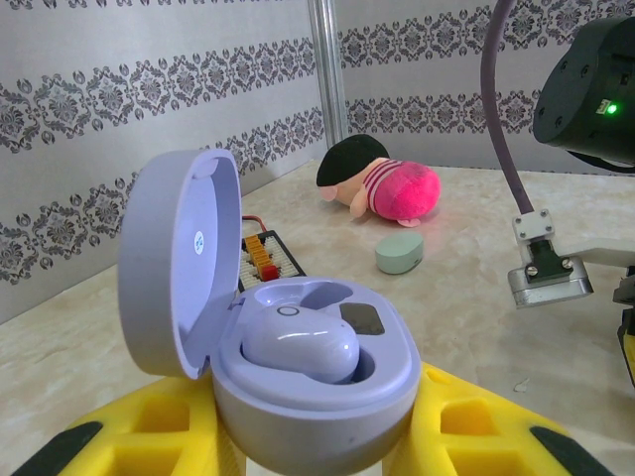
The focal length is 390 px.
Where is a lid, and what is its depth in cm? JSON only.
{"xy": [199, 190], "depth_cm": 9.6}
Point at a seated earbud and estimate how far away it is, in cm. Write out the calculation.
Location: (305, 341)
Opposite edges: (247, 327), (358, 356)
Apparent span = sqrt((358 - 247)^2 + (356 - 327)^2) = 115 px
True span: about 2.1 cm
Depth = focal length * true span / apparent span = 390 * 2.1 / 115 = 7.1 cm
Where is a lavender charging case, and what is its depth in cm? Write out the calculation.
Location: (301, 425)
Opposite edges: (127, 206), (388, 451)
Apparent span = sqrt((388 - 127)^2 + (451 - 206)^2) = 358 px
True span: about 5.9 cm
Depth = focal length * true span / apparent span = 390 * 5.9 / 358 = 6.4 cm
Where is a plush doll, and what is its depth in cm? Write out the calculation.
Location: (358, 176)
Opposite edges: (325, 156), (428, 212)
Apparent span = sqrt((428 - 325)^2 + (212 - 156)^2) = 117 px
True span: about 16.5 cm
Depth = focal length * true span / apparent span = 390 * 16.5 / 117 = 55.0 cm
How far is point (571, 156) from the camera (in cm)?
63.4
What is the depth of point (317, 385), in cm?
6.4
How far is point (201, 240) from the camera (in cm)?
10.0
